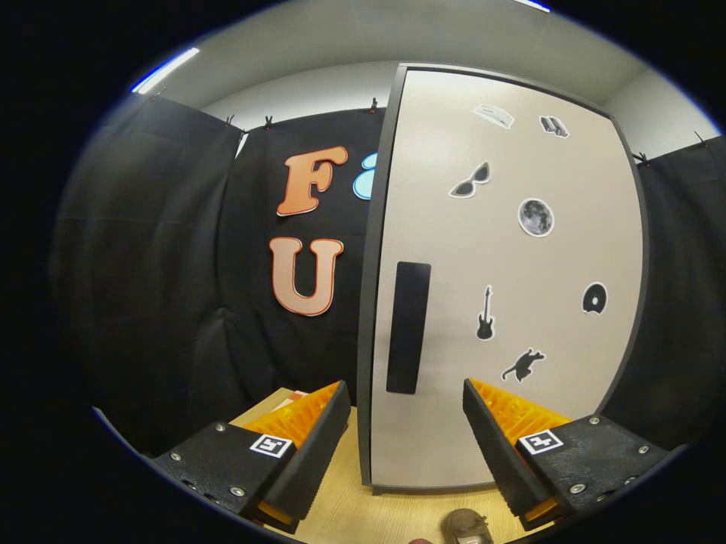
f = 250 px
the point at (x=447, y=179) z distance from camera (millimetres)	234
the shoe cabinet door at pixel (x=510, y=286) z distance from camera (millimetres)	219
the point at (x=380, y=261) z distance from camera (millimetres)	252
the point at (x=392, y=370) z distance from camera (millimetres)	248
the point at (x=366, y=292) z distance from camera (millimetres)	258
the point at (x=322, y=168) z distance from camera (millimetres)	896
